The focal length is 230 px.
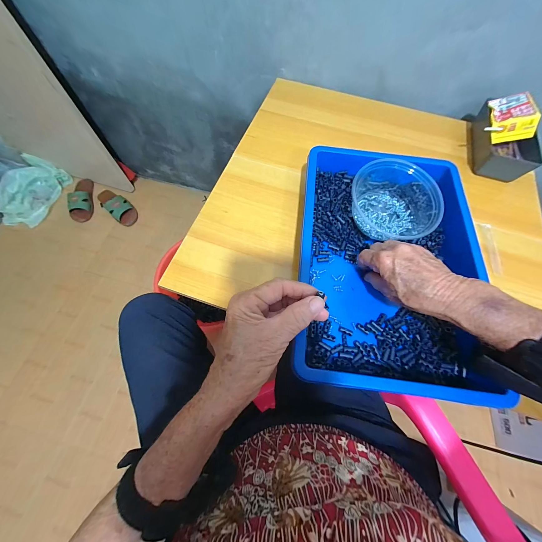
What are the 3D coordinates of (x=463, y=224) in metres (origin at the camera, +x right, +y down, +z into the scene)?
(0.286, -0.070, 0.348)

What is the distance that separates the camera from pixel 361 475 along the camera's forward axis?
0.830 ft

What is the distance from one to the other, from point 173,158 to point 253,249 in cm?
79.7

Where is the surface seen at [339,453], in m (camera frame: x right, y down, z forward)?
(0.079, 0.210, 0.268)

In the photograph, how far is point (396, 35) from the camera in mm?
493

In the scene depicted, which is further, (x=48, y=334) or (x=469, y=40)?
(x=48, y=334)

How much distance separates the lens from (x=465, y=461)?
284mm

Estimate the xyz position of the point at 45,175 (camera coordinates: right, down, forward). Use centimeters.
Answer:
(-98.0, -41.6, 101.9)

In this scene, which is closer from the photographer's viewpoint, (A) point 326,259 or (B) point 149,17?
(A) point 326,259

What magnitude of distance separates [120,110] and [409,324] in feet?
3.53

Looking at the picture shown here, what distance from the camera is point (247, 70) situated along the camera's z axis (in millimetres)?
585

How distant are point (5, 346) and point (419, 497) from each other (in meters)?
1.18

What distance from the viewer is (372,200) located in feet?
1.34

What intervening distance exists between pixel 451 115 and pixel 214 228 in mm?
632

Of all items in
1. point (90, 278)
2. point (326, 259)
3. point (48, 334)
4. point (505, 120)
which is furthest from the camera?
point (90, 278)

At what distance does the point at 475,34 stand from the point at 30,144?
1.48 metres

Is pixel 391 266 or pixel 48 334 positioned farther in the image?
pixel 48 334

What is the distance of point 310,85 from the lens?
58.1 cm

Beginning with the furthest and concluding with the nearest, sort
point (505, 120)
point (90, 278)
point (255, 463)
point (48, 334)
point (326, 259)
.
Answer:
point (90, 278) > point (48, 334) > point (505, 120) > point (326, 259) > point (255, 463)

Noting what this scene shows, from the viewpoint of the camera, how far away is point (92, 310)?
0.83 m

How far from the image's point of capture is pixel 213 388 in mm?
187

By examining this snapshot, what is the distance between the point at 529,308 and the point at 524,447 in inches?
29.75

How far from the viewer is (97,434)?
26.73 inches
